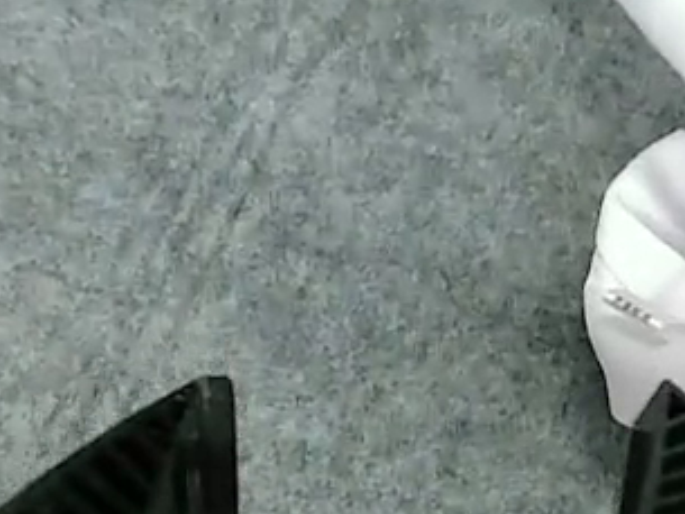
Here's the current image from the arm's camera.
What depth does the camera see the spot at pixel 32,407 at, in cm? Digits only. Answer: 21.4
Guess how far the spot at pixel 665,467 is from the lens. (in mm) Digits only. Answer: 114
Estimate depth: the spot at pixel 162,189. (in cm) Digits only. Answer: 21.0
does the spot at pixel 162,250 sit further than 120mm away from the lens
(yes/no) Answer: Yes
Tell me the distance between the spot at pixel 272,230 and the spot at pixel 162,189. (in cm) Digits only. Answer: 2.4
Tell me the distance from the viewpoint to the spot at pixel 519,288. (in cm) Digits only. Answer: 21.5
